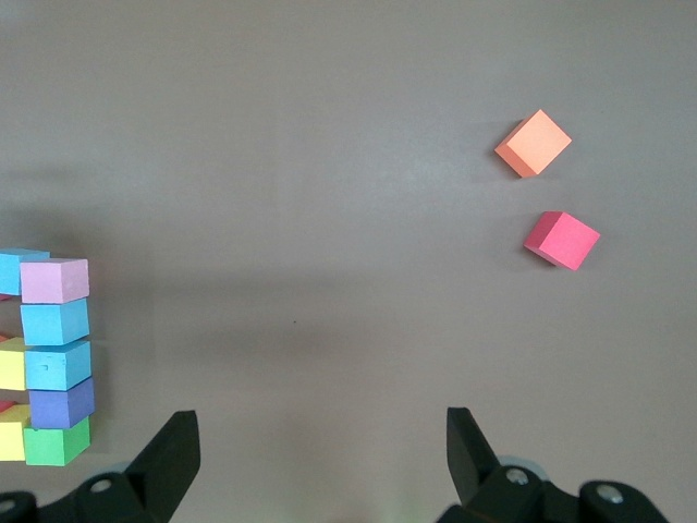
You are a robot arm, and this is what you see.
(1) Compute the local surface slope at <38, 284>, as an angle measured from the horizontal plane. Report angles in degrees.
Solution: 1 deg.
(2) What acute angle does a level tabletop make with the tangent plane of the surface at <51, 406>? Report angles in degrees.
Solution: 1 deg.
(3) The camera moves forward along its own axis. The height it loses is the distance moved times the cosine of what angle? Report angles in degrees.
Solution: 7 deg.
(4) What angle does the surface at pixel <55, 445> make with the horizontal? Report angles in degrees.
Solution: 3 deg.
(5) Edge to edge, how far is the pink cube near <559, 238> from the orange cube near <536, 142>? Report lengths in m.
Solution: 0.057 metres.
